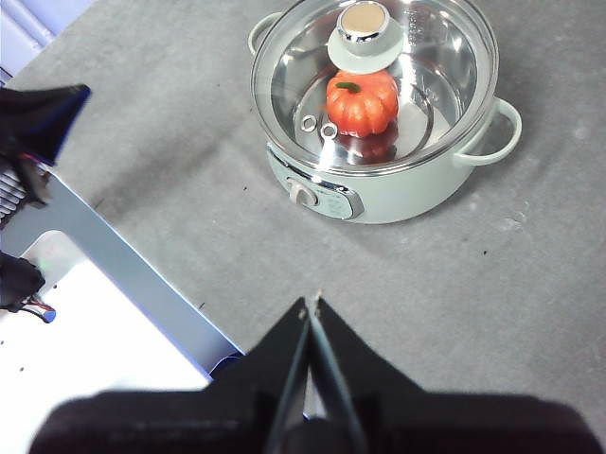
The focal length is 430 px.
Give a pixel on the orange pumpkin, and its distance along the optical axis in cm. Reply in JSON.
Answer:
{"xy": [362, 102], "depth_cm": 44.5}

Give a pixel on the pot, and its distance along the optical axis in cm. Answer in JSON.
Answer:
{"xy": [380, 180], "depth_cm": 38.7}

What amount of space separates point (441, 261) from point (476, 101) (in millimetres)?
175

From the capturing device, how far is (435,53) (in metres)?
0.474

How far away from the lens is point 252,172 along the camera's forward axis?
56.8 cm

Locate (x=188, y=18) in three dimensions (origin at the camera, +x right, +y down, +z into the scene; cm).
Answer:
(-19.9, -33.9, 70.0)

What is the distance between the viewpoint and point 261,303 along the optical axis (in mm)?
498

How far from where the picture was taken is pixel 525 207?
48.0 centimetres

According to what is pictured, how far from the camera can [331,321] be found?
0.367ft

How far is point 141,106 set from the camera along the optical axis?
2.124 ft

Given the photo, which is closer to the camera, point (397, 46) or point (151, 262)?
point (397, 46)

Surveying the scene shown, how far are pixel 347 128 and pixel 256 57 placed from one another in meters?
0.123

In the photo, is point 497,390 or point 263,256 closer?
point 497,390

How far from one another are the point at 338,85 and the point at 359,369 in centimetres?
40.6

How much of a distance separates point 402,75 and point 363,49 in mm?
152

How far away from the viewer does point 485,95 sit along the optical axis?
0.392 m

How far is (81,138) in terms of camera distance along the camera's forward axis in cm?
64.5

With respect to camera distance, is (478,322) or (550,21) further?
(550,21)

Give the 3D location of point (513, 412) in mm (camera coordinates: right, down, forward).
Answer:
(26, 24, 55)
